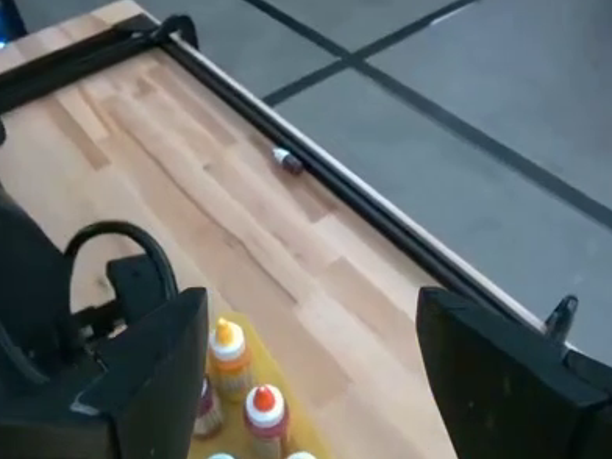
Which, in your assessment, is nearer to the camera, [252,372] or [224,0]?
[252,372]

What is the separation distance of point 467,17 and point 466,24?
0.065 meters

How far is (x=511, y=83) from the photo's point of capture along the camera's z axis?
7.118 ft

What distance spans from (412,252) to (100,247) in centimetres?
34.9

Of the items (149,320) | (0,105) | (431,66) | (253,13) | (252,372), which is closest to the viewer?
(149,320)

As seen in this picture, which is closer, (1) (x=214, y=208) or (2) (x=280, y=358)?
(2) (x=280, y=358)

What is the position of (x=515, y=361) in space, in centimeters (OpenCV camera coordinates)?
(3.1, 1.9, 7.6)

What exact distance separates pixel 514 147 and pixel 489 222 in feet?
1.298

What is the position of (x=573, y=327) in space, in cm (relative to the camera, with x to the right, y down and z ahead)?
(75.2, 27.5, 146.9)

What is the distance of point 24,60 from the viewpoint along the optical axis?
0.786 metres

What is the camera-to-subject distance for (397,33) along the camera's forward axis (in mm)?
2419

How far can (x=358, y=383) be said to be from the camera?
47.2 centimetres

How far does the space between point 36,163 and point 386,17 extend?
2207mm

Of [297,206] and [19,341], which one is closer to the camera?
[19,341]

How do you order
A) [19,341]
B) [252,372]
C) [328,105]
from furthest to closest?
[328,105], [252,372], [19,341]

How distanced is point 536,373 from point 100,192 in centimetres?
62.1

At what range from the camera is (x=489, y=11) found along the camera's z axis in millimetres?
2533

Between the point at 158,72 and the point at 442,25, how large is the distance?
2.032 m

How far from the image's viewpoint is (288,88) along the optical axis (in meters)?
2.157

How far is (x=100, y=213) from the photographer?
0.597 meters

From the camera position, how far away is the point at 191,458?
16.91 inches

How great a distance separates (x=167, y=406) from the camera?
0.072 meters

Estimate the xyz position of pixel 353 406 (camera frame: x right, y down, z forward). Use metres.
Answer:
(0.042, 0.159, 0.459)
